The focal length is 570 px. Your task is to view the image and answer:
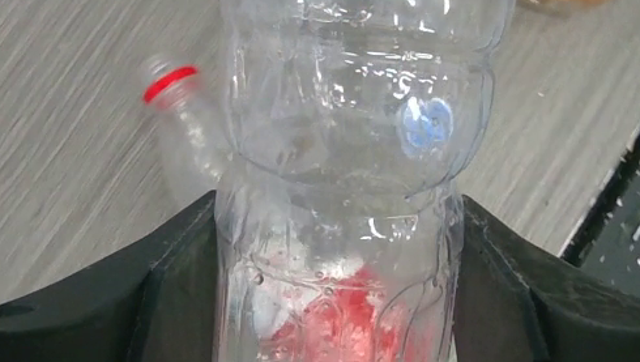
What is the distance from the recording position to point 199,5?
314 mm

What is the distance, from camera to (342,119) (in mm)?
99

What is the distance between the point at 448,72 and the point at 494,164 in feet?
0.733

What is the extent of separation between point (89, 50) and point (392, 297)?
0.265 metres

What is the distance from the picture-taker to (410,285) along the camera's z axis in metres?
0.112

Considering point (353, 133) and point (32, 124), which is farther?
point (32, 124)

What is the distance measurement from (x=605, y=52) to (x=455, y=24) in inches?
10.27

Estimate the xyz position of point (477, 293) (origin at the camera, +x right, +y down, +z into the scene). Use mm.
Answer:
(28, 20, 101)

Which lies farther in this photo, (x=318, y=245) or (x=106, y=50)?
(x=106, y=50)

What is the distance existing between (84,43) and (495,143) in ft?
0.776

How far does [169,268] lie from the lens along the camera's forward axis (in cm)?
9.5

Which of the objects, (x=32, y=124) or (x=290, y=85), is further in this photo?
(x=32, y=124)

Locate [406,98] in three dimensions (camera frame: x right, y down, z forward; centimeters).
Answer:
(1.6, -1.5, 10.0)

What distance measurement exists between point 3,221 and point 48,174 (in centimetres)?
3.4

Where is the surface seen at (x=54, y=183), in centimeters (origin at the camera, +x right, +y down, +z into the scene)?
(-14.4, 0.1, 31.2)

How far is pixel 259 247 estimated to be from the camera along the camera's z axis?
111mm

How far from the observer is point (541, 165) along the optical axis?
1.023 feet

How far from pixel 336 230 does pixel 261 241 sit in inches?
0.58

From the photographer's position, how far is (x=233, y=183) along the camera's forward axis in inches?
4.58

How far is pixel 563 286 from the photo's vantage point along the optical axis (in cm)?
8.2

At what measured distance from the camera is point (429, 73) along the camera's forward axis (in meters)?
0.100
